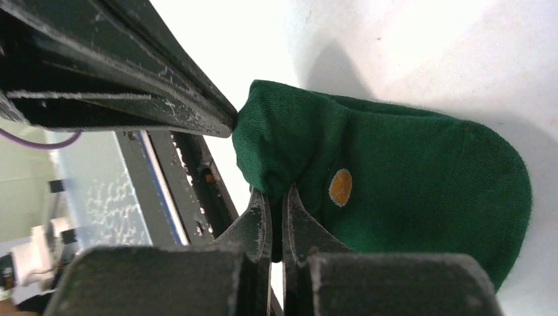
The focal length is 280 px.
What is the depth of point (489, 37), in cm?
10.0
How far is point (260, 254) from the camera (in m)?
0.066
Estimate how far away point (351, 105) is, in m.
0.134
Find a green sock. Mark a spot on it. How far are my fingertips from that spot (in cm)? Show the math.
Where the fingertips would meet: pixel (278, 190), depth: about 14.9 cm
Green sock: pixel (409, 177), depth: about 11.7 cm
Forward = object depth - fingertip depth = 11.7 - 14.9 = -3.2 cm
Right of the fingertips: about 5.4 cm
Down from the fingertips: about -0.9 cm
Straight-line distance = sqrt(forward^2 + right^2 + down^2) = sqrt((-3.2)^2 + 5.4^2 + (-0.9)^2) = 6.3 cm
